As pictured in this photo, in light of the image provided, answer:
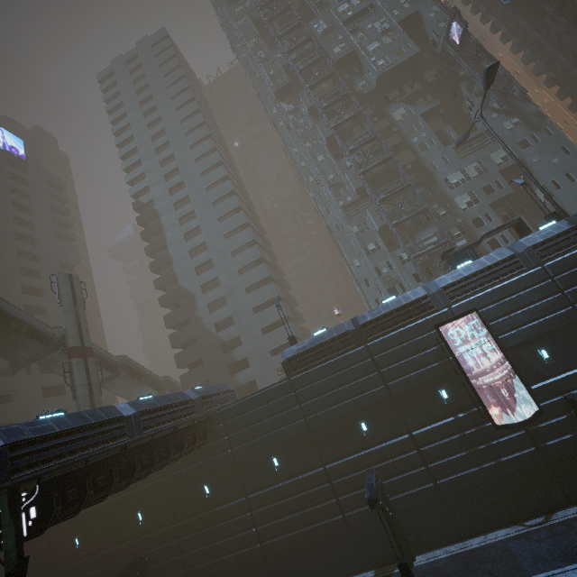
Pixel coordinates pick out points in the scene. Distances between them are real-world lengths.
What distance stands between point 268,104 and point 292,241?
32.3 meters

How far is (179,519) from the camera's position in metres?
21.3

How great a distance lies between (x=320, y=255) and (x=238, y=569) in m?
59.6

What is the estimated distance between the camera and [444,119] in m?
38.2

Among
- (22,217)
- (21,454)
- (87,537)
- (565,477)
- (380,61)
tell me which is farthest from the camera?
(22,217)

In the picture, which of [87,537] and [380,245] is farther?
[380,245]

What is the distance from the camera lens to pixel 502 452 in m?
16.6

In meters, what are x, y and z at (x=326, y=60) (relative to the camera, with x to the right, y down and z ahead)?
(5.42, -32.18, 40.78)

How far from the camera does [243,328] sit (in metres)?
38.1

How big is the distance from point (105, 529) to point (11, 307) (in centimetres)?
1988

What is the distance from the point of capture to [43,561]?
76.5ft

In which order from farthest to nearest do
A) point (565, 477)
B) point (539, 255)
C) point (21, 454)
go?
point (539, 255) → point (565, 477) → point (21, 454)

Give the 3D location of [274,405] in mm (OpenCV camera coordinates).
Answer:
(-1004, 8391, 20734)

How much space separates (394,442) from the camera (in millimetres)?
18203

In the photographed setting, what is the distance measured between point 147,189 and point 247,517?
4811 centimetres

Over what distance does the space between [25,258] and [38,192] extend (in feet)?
47.9

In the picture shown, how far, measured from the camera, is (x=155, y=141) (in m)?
49.9

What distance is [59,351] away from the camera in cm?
2869

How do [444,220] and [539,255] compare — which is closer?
[539,255]

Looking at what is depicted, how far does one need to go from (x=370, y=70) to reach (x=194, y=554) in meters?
53.2

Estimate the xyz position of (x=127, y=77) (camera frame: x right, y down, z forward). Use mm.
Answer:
(-31098, -40854, 55750)

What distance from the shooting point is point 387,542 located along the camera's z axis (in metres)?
17.4

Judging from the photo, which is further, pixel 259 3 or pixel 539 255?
pixel 259 3
